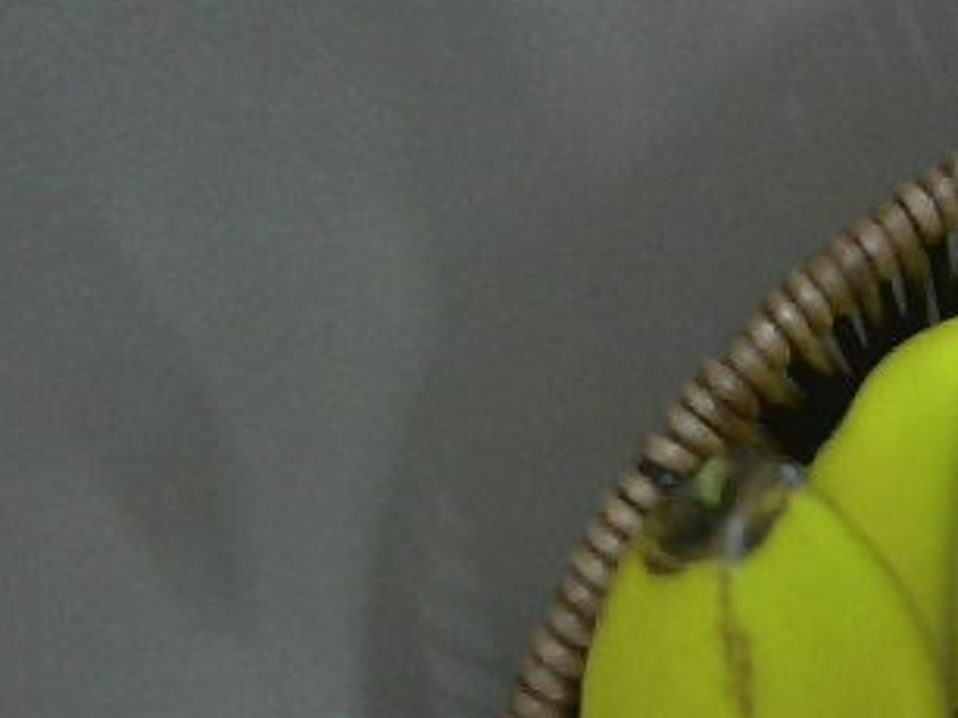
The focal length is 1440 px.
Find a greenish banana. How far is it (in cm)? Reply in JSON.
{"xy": [766, 713], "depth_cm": 13.2}
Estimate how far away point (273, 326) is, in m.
0.191
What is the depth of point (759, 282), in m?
0.202
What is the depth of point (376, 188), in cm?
19.3
